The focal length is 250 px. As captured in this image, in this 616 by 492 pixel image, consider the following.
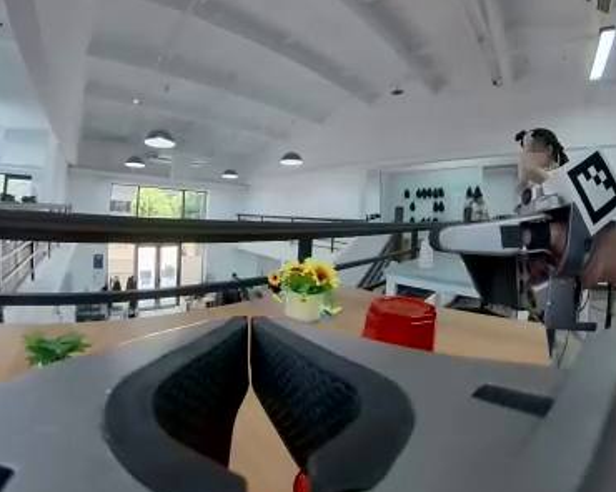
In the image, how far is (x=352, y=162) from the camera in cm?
562.1

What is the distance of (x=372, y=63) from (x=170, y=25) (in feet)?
11.186

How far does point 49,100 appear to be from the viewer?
144.7cm

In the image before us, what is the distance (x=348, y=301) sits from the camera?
909mm

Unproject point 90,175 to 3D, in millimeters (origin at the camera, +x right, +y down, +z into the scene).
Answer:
(-5223, -1556, 4475)

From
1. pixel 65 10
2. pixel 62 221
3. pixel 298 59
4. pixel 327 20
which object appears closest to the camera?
pixel 62 221

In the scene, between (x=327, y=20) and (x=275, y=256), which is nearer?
(x=327, y=20)

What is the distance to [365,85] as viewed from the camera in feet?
15.101

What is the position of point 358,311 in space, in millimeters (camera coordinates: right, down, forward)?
(162, 208, 822)

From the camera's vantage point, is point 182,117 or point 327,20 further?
point 182,117

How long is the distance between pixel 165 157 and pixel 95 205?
7.177 ft

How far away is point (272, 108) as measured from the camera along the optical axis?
513.6 centimetres

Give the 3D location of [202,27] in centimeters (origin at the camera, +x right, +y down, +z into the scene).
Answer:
(-134.8, -307.4, 248.0)

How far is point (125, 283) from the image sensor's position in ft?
18.392

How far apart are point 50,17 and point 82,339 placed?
2193 millimetres

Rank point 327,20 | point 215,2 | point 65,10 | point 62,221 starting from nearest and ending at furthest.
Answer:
point 62,221 → point 65,10 → point 215,2 → point 327,20

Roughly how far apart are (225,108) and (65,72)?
11.942 feet

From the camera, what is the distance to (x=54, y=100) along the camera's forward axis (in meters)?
1.510

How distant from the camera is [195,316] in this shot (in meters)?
0.643

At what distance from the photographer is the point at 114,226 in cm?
55.5

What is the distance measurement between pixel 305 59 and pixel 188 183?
161.25 inches

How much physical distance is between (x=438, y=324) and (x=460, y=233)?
1.992 feet

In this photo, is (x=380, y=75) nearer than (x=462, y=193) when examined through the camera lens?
Yes
